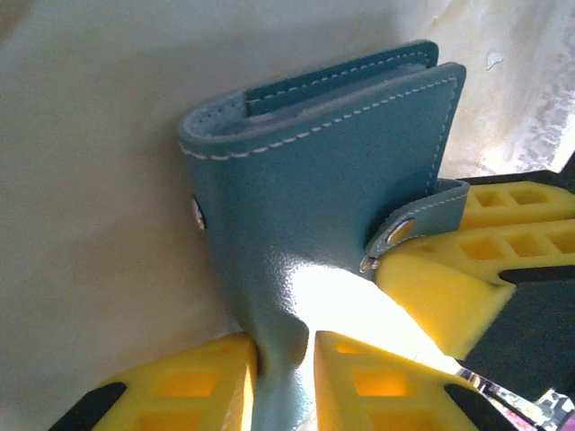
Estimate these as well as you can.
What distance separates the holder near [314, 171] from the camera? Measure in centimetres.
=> approximately 6.9 centimeters
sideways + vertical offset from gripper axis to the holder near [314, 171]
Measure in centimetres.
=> right: 0.6 centimeters and up: 5.0 centimeters
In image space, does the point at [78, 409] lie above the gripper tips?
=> no
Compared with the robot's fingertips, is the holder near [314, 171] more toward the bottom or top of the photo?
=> top
